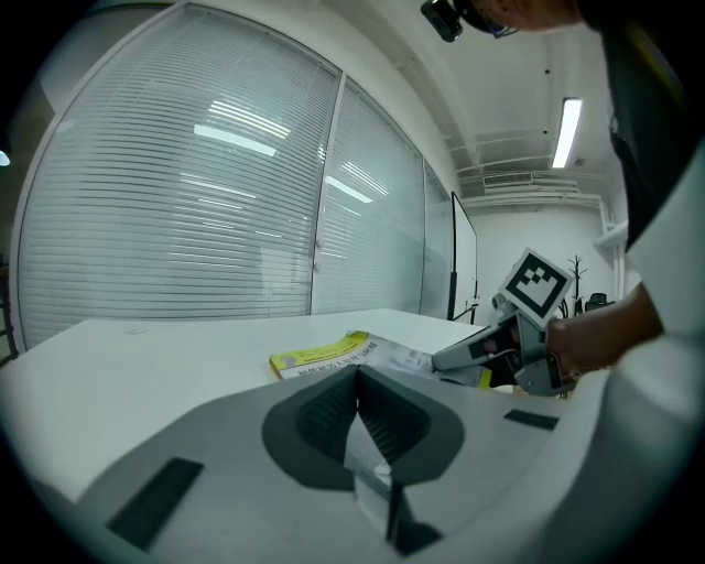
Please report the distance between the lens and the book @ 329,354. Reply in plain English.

Close to 262 mm.

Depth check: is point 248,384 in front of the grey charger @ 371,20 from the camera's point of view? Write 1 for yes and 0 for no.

I don't see the grey charger anywhere in the frame.

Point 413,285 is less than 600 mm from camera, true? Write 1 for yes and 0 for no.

0

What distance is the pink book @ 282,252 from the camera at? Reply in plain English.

I'd need a view that shows the pink book, and this one doesn't.

